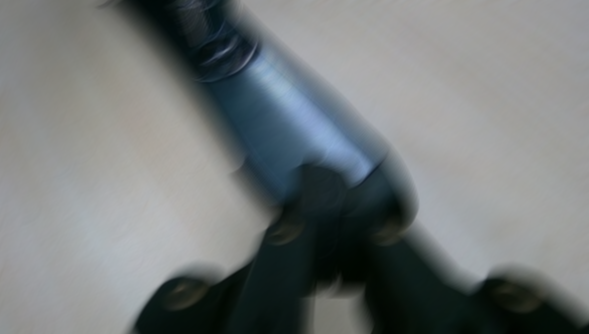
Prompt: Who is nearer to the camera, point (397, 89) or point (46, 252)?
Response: Point (46, 252)

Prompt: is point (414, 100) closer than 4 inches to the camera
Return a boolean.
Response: False

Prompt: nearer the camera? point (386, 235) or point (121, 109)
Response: Point (386, 235)

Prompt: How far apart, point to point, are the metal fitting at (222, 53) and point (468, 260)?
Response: 5.4 inches

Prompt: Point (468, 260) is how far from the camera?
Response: 4.8 inches

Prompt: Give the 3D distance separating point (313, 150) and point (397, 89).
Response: 2.5 inches

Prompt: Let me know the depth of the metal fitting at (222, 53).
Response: 5.4 inches

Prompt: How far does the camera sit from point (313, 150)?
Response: 4.8 inches

